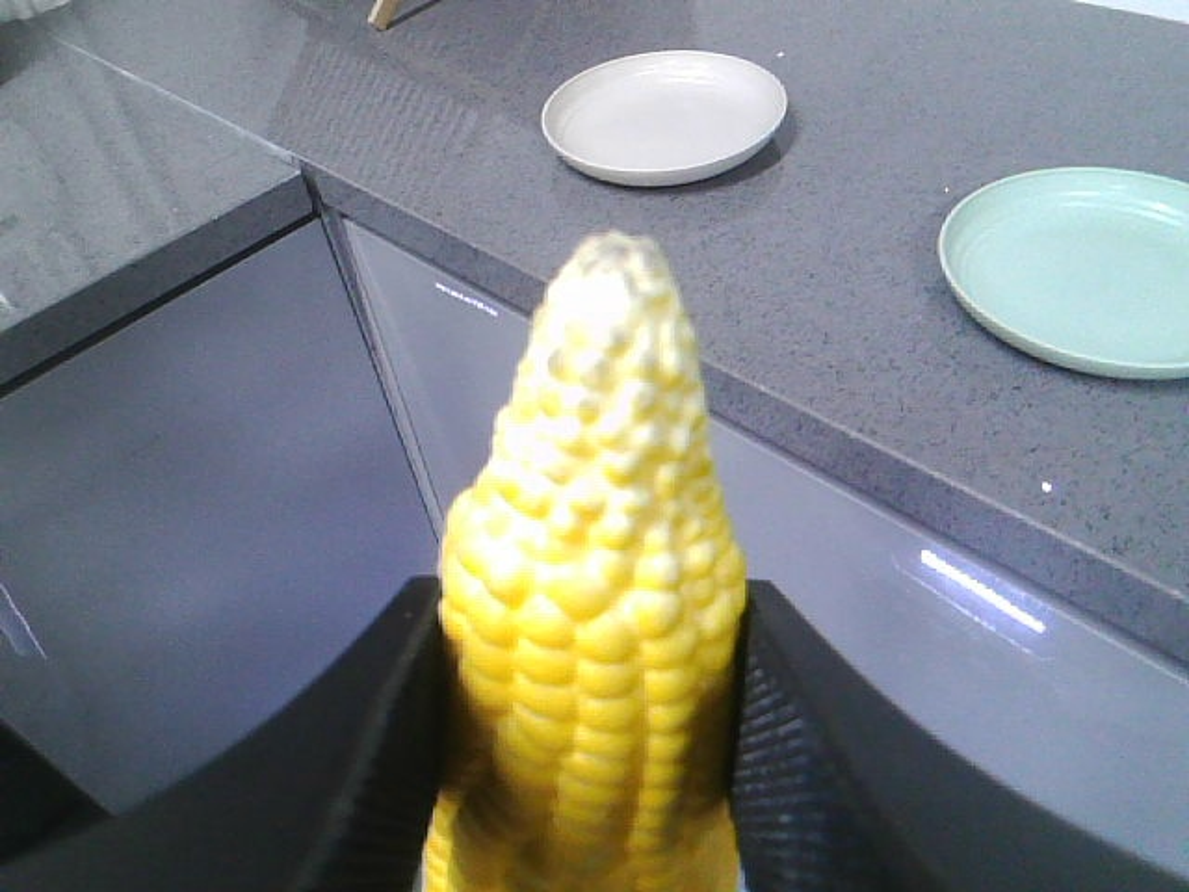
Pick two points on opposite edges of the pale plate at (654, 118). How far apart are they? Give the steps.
True span ≈ 19.5 cm
Endpoints: (541, 118), (781, 118)
Apparent span = 781 - 541 = 240 px
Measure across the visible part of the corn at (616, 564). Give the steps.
True span ≈ 3.6 cm
Endpoints: (441, 560), (744, 568)
Apparent span = sqrt((744 - 441)^2 + (568 - 560)^2) = 303 px
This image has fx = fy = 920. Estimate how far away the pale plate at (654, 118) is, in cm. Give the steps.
Depth = focal length * true span / apparent span = 920 * 19.5 / 240 = 74.8 cm
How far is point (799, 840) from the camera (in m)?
0.084
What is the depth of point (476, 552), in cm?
10.3
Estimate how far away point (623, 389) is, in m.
0.097
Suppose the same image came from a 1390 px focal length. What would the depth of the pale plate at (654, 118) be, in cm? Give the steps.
Depth = focal length * true span / apparent span = 1390 * 19.5 / 240 = 112.9 cm
